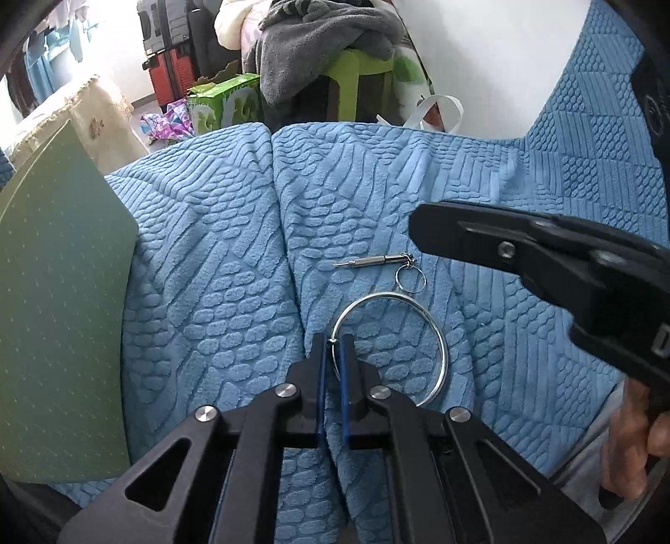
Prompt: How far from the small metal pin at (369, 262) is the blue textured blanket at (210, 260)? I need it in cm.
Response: Around 9.8 cm

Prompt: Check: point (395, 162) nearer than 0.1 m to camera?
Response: Nope

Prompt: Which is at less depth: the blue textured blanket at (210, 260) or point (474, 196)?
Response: The blue textured blanket at (210, 260)

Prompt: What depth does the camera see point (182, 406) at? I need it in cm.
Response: Around 10.5 cm

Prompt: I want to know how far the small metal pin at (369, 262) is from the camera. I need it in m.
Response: Around 0.151 m

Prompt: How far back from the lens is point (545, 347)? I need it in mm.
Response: Around 133 mm

